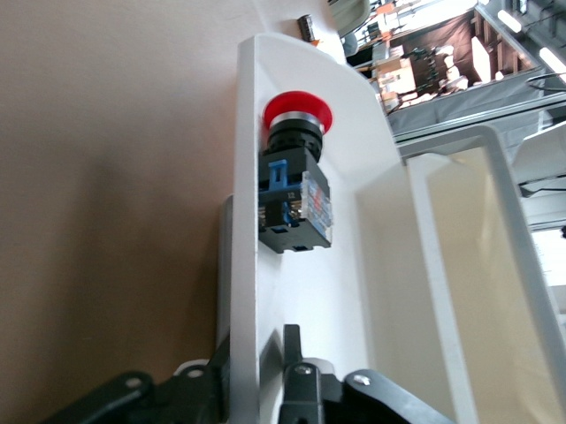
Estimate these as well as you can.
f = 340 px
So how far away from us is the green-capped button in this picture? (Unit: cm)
not in frame

How far does the point at column 419, row 355 lie from the point of view of this shot? (Unit: cm)
27.6

